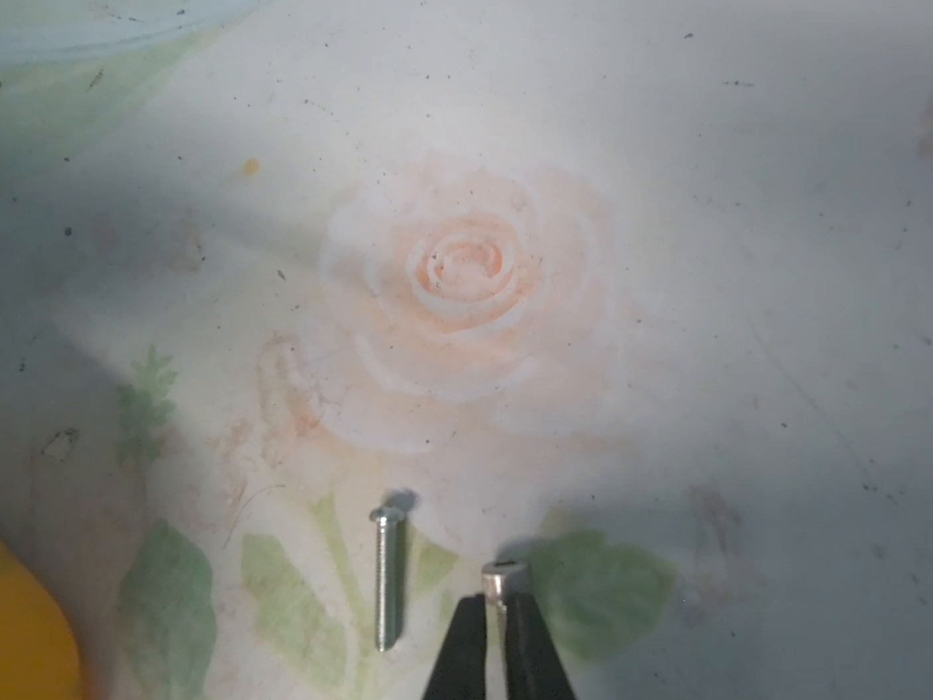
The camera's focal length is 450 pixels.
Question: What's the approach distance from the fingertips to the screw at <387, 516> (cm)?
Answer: 2.9 cm.

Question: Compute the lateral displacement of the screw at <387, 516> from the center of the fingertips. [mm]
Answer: Left 27 mm.

